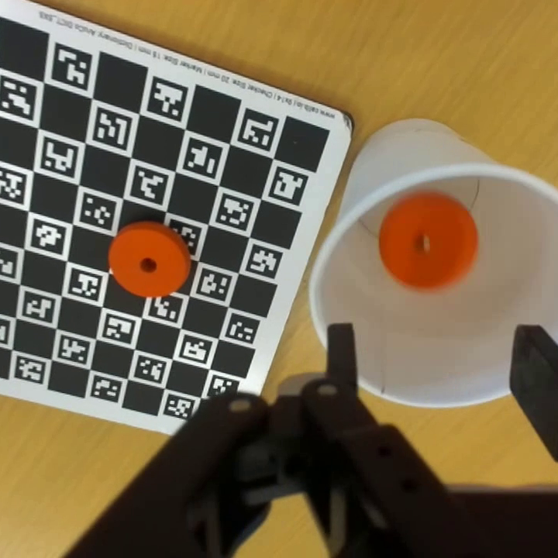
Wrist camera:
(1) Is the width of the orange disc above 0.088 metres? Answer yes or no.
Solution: no
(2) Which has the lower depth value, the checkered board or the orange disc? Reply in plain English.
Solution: I'd say the orange disc.
